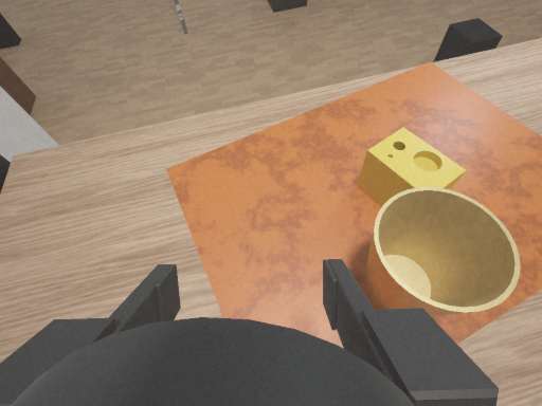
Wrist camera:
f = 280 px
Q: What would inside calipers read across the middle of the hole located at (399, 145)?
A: 12 mm
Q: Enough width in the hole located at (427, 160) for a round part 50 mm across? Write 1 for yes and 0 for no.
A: 0
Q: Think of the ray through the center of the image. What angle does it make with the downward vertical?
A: 32°
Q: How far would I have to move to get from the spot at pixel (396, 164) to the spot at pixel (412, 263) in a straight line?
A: 101 mm
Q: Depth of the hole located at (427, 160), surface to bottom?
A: 10 mm
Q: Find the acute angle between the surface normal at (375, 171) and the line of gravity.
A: 90°
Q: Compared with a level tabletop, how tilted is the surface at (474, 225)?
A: 82°
